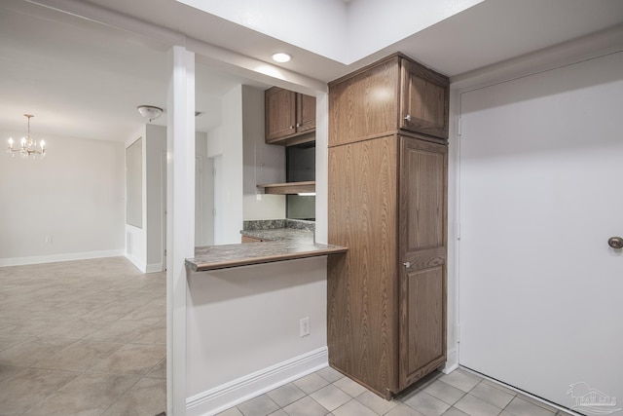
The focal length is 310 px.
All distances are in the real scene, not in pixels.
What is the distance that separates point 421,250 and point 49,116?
17.9 feet

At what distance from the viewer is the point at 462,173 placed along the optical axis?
2.32 m

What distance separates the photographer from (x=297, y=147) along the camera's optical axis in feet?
11.8

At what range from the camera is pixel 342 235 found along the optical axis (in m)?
2.31

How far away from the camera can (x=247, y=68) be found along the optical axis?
1.99 m

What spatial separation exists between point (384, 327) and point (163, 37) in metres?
2.11

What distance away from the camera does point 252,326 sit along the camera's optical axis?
6.67 feet

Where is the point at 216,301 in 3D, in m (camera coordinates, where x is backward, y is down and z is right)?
(-1.88, 0.56, -0.57)

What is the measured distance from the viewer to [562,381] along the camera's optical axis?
187 centimetres

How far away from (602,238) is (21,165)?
8.00 meters

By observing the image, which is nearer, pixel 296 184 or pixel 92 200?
pixel 296 184

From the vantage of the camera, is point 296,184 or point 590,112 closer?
point 590,112

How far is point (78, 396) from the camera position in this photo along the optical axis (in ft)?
6.51

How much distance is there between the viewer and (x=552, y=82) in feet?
6.23

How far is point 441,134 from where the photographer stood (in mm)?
2215

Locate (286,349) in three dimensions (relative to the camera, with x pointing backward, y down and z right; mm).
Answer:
(-2201, 997, -175)

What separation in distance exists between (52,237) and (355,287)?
6499 millimetres

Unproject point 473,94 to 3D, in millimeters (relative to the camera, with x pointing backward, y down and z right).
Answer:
(-2264, -820, 1177)

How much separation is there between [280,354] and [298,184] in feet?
4.74

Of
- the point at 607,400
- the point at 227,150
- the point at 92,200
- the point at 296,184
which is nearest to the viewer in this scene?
the point at 607,400

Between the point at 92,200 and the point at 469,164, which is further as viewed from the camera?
the point at 92,200

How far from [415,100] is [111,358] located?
2.97 metres

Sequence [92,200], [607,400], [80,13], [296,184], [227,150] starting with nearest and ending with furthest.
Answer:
[80,13] < [607,400] < [296,184] < [227,150] < [92,200]
